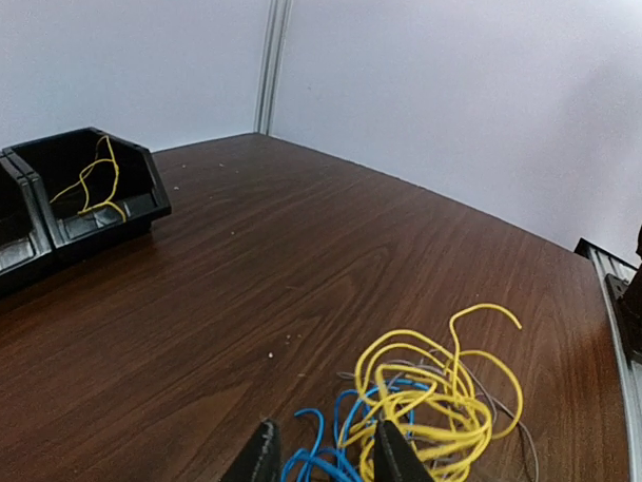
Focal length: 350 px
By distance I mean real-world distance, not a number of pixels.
how far away is pixel column 599, row 39 from pixel column 386, row 233 ~479mm
please estimate depth for pixel column 501, row 18 ~454mm
i need the depth for pixel column 565, row 384 ~224mm
What's the range from the camera to pixel column 386, row 233? ~406mm
Give me the range from the camera to pixel column 101, row 194. ~368mm
